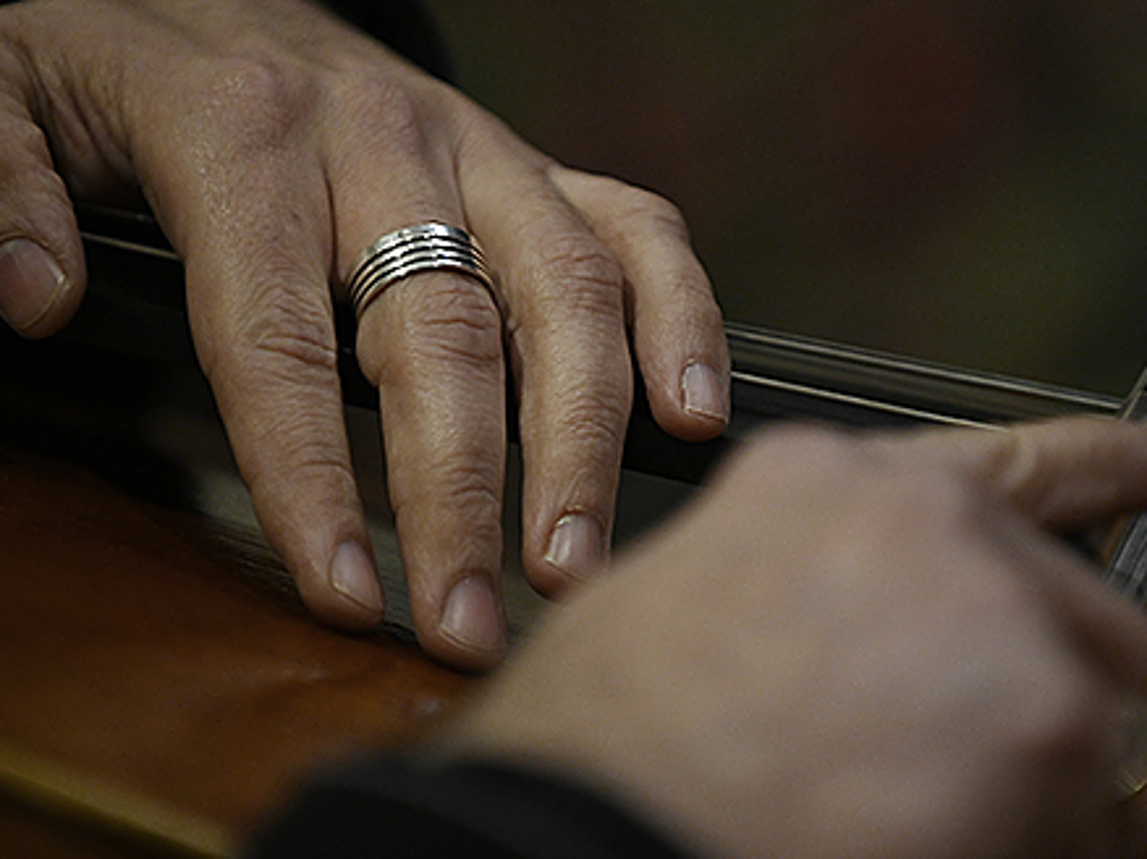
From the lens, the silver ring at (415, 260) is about 13in away.
